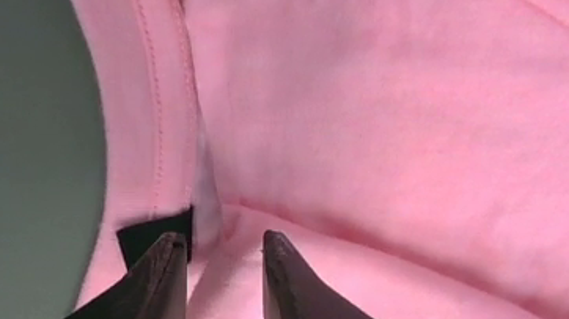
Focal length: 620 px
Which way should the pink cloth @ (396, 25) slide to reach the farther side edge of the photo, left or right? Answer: left
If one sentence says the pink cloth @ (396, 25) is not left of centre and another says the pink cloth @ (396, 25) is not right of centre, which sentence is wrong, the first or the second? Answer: the second
